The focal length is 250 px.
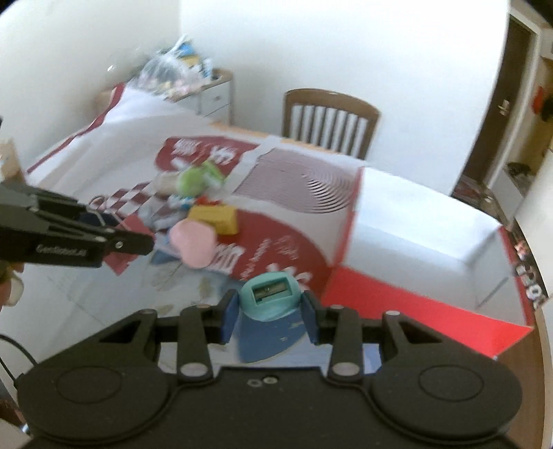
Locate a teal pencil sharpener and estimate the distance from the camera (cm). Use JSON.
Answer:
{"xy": [271, 294], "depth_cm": 13.3}

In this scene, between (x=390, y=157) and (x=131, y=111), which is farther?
(x=390, y=157)

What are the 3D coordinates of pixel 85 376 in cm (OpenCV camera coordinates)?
(-4.6, 3.5, 4.4)

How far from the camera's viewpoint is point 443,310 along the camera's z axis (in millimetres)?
210

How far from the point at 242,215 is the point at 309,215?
4.52 inches

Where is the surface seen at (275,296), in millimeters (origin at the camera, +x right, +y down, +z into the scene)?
(2, 31, 131)

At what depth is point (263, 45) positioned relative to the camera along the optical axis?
1013mm

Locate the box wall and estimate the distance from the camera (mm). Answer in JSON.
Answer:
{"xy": [415, 301], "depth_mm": 217}

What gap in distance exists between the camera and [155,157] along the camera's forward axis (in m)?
0.553

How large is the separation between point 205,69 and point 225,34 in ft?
0.882

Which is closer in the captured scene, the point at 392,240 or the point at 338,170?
the point at 392,240

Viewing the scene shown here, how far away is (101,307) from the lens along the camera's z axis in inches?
11.09

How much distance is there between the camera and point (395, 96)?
97.1 centimetres

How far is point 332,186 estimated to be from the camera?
19.65 inches

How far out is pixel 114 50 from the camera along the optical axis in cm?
73.0

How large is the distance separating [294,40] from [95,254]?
4.165ft

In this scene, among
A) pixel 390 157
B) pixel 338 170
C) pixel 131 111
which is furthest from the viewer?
pixel 390 157

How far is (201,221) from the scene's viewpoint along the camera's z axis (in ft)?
1.220

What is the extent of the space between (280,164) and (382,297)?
0.388 meters
